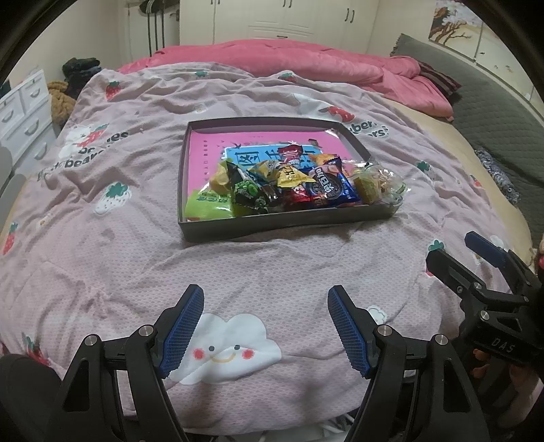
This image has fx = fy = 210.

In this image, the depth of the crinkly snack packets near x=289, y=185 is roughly 20.8 centimeters.
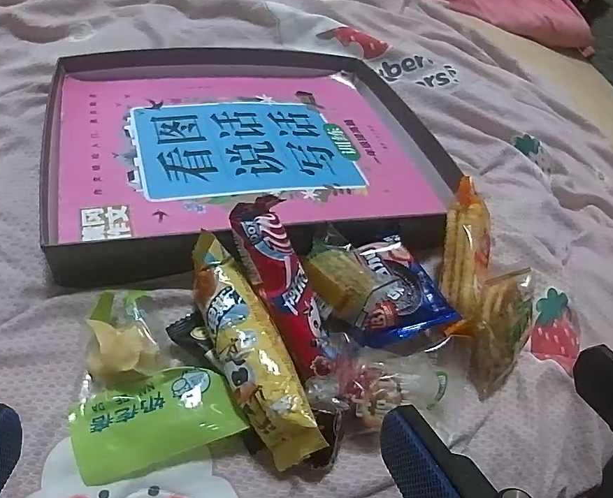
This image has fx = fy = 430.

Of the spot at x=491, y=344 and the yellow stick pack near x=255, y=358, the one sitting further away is the spot at x=491, y=344.
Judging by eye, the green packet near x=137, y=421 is 16.7 centimeters from the camera.
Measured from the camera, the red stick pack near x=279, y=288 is 20.6 centimeters away.
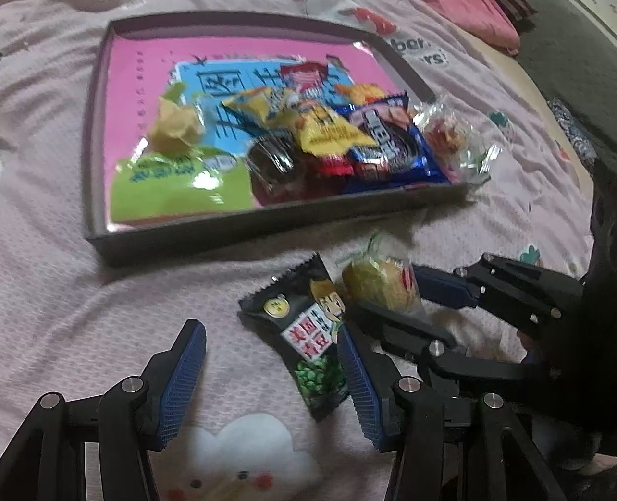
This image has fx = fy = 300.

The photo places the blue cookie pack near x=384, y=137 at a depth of 17.0 centimeters.
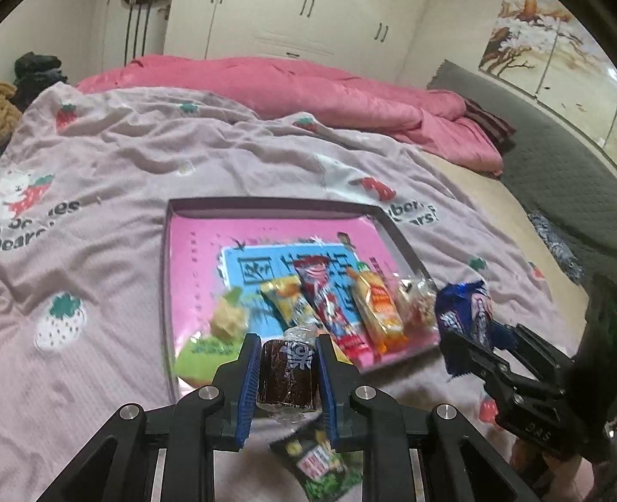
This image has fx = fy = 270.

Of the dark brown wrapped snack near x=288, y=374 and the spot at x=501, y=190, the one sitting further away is the spot at x=501, y=190.
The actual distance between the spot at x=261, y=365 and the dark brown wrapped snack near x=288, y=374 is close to 1.3 centimeters.
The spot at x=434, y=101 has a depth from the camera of 124.9 centimeters.
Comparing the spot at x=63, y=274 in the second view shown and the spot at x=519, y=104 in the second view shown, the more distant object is the spot at x=519, y=104 in the second view shown.
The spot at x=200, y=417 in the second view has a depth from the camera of 17.4 centimeters.
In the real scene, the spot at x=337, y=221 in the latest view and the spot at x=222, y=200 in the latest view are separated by 16.4 centimeters, point to point.
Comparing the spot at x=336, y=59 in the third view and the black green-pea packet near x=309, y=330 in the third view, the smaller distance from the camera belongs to the black green-pea packet near x=309, y=330 in the third view.
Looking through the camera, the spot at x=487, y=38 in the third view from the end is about 61.1 centimeters away.
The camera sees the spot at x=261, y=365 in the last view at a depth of 10.3 centimeters.
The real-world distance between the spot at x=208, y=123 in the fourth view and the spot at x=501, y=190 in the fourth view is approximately 134.8 centimeters.
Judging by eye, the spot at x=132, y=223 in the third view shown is 13.2 centimeters from the camera.
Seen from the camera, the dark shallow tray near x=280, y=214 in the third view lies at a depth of 14.2 centimeters.
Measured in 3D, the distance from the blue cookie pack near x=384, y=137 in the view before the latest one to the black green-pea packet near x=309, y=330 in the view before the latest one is 12.2 centimeters.
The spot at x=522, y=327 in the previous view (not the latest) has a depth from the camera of 13.2 centimeters.
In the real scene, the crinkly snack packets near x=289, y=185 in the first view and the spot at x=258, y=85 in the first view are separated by 46.0 centimeters, point to point.
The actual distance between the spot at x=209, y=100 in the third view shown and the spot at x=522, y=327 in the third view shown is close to 25.2 centimeters.
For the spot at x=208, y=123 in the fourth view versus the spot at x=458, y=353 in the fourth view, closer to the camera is the spot at x=458, y=353 in the fourth view.
